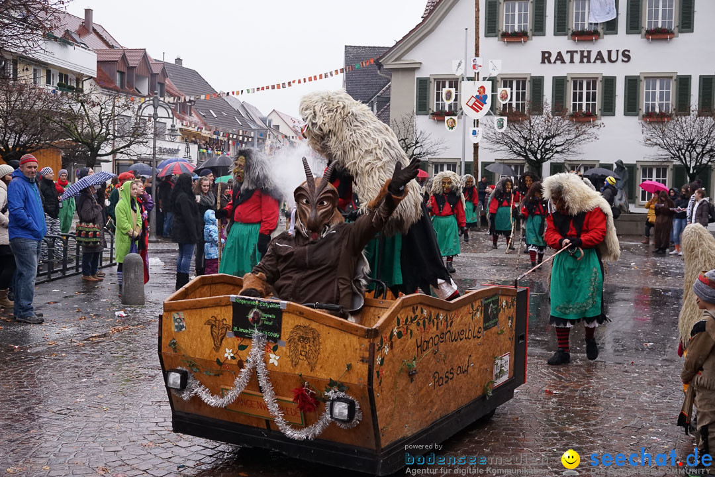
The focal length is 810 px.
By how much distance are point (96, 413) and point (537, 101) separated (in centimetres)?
2845

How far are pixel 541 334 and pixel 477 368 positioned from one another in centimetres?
414

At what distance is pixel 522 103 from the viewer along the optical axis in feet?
107

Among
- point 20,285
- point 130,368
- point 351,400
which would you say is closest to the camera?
point 351,400

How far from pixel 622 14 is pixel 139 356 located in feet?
93.1

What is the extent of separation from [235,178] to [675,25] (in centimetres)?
2630

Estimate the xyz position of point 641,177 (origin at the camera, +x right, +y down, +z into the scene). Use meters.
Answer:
(11.18, -2.41, 31.89)

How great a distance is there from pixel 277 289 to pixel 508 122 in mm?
27313

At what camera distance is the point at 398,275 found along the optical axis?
5.79 m

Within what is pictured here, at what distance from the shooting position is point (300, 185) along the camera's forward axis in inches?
206

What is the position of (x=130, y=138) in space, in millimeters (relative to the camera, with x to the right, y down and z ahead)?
(-8848, -3914, 31641)

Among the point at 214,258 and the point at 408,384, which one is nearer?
the point at 408,384

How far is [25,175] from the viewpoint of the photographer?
356 inches

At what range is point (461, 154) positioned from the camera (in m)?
32.1

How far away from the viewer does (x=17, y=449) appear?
16.8ft

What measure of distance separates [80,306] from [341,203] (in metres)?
5.92

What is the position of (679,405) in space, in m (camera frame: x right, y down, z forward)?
(2.51, 1.30, 6.32)

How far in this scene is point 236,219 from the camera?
359 inches

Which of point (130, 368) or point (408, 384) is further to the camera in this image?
point (130, 368)

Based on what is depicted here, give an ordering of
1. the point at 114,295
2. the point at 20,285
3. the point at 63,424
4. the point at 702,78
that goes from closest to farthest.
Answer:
the point at 63,424 < the point at 20,285 < the point at 114,295 < the point at 702,78

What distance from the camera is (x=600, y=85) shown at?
31703 millimetres

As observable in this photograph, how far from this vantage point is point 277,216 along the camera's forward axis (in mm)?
8836

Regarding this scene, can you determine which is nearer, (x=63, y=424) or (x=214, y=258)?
(x=63, y=424)
